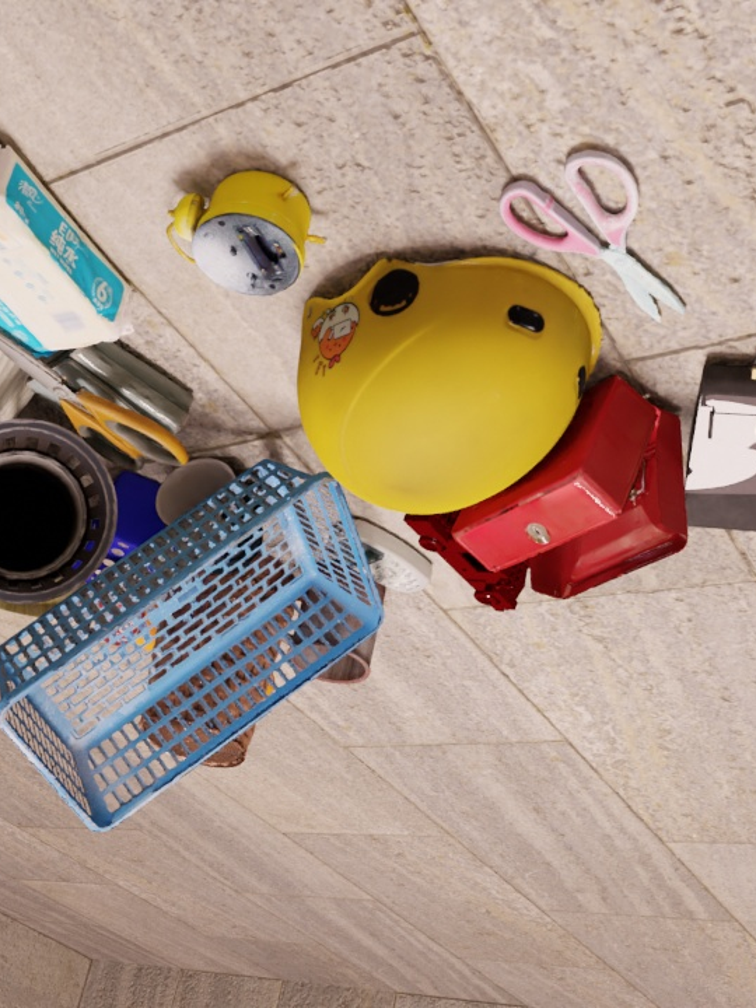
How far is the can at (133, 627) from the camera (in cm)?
132.9
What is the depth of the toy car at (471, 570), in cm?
119.8
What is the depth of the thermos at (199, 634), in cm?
155.8
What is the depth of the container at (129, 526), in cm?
134.6
